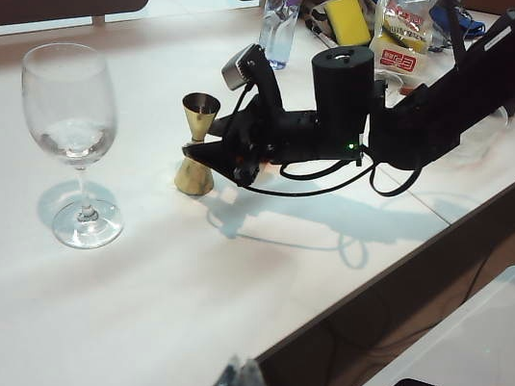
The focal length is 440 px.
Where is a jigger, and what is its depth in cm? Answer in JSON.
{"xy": [193, 177], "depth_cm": 55.9}
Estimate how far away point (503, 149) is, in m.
0.810
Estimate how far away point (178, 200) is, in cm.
55.7
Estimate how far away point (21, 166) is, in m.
0.547
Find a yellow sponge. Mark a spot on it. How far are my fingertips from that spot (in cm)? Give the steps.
Where the fingertips would meet: at (239, 382), depth ≈ 9.5 cm
Yellow sponge: at (346, 17), depth ≈ 94.3 cm
Ahead = object depth - fingertip depth = 94.3 - 9.5 = 84.8 cm
Right of the fingertips ≈ 14.6 cm
Down from the fingertips ≈ -44.5 cm
Straight-line distance = √(ahead² + right² + down²) = √(84.8² + 14.6² + (-44.5)²) = 96.9 cm
